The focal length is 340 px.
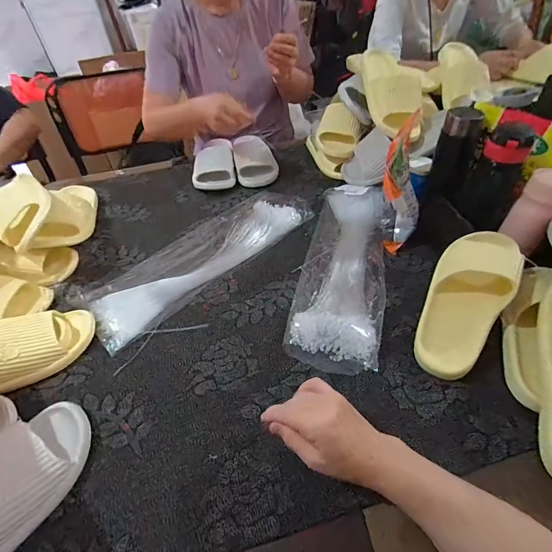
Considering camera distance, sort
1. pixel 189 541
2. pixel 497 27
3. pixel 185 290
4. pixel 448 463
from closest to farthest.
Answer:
pixel 189 541
pixel 448 463
pixel 185 290
pixel 497 27

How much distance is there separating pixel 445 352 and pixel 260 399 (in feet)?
0.830

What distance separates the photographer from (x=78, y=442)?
422 millimetres

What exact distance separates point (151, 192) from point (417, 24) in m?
1.001

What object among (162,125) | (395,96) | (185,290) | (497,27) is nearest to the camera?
(185,290)

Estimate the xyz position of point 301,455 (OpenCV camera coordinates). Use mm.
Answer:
(26, 182, 348)

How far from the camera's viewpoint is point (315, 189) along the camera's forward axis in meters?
0.819

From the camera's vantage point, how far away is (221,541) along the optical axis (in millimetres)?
355

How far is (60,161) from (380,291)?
4.724 feet

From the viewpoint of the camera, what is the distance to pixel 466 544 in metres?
0.311

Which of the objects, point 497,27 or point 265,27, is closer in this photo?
point 265,27

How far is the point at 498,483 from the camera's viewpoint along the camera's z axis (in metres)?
0.378

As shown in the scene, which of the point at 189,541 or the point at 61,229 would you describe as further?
the point at 61,229

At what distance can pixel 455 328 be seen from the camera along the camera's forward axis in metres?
0.468

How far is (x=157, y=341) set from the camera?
1.775 feet

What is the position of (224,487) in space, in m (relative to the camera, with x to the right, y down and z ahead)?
(-0.059, 0.240, 0.389)

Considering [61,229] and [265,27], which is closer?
[61,229]

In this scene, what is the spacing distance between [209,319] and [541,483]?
469mm

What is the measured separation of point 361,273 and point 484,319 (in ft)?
0.664

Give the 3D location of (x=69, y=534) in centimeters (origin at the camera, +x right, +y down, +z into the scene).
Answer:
(-22.2, 27.9, 37.0)

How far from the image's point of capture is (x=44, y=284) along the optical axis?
0.629m

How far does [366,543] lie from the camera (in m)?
0.350

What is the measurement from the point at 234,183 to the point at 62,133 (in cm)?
95.4
